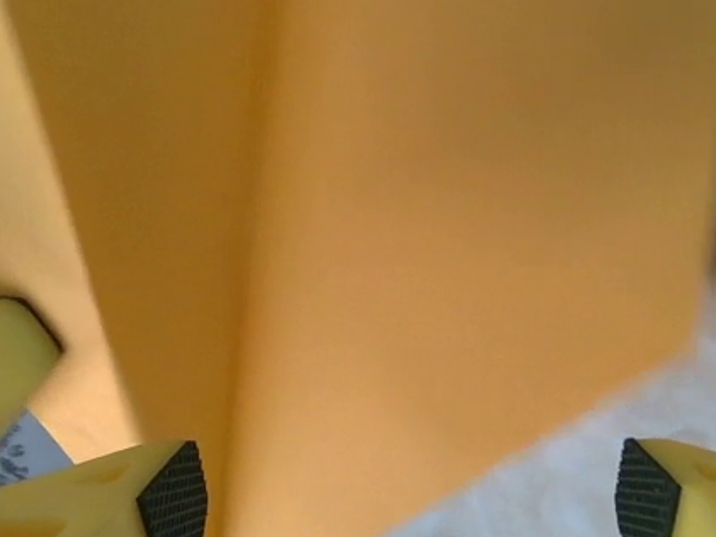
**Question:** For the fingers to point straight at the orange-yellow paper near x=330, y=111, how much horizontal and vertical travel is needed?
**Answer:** Left 18 mm / up 29 mm

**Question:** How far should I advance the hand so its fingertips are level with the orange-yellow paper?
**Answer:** ~76 mm

